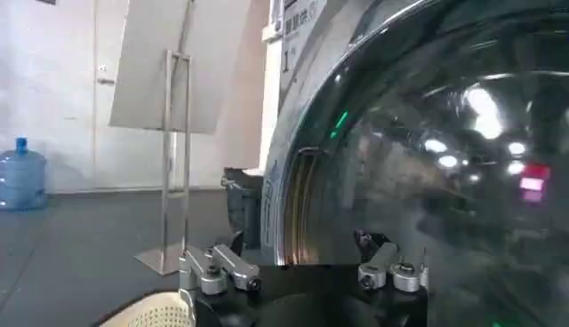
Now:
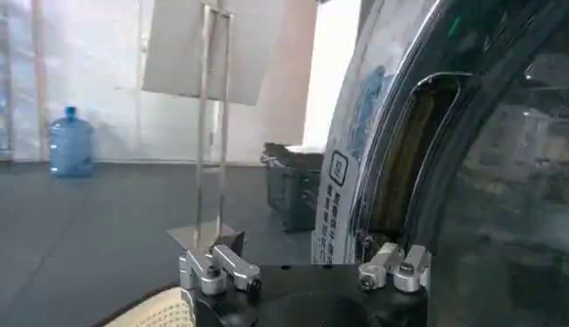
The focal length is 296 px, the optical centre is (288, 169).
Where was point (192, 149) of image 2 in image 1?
[151, 176]
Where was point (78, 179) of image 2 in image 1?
[32, 213]
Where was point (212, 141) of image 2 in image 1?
[170, 167]
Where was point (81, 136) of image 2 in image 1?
[32, 168]
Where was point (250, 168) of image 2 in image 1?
[211, 191]
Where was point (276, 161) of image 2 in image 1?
[235, 184]
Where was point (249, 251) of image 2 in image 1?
hidden
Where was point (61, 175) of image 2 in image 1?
[11, 209]
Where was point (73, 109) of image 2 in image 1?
[23, 141]
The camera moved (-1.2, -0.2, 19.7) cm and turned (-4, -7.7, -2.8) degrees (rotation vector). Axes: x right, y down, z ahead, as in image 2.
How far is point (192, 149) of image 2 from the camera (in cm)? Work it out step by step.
Match in image 1: (151, 176)
Lens distortion: small
Without the rotation = (151, 176) rotated by (4, 7.7, 2.8) degrees = (197, 150)
Disparity in x = 197 − 192 = 5 px, too small to triangulate
Estimated depth ≈ 314.9 cm
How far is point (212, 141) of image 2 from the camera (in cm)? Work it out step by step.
Match in image 1: (170, 167)
Lens distortion: small
Without the rotation = (170, 167) rotated by (4, 7.7, 2.8) degrees = (214, 142)
Disparity in x = 214 − 212 = 2 px, too small to triangulate
Estimated depth ≈ 308.3 cm
